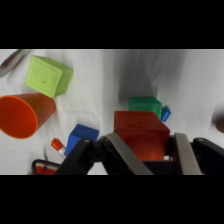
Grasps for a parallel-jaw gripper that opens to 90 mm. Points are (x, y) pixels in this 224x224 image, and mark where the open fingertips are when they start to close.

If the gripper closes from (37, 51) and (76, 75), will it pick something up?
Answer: Yes

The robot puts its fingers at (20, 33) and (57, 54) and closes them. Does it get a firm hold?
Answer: No

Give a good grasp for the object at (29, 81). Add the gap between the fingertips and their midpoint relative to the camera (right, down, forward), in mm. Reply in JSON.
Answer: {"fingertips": [[39, 54], [73, 74]], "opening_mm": 70, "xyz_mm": [-104, -92, 225]}

